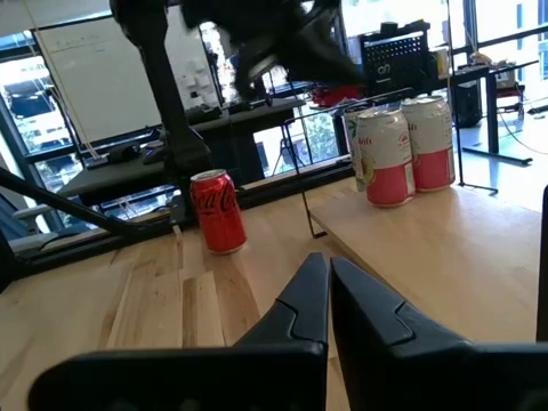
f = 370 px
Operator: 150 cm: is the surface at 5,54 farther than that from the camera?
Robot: Yes
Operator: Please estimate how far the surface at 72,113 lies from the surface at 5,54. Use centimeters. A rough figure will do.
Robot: I'd say 145 cm.
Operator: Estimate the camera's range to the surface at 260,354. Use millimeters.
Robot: 36 mm or so.
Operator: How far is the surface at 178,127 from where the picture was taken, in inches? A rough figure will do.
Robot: Roughly 27 in from the viewpoint.
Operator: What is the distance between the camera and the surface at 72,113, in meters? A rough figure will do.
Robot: Maybe 2.22 m.
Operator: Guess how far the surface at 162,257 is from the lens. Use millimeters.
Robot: 641 mm, roughly.
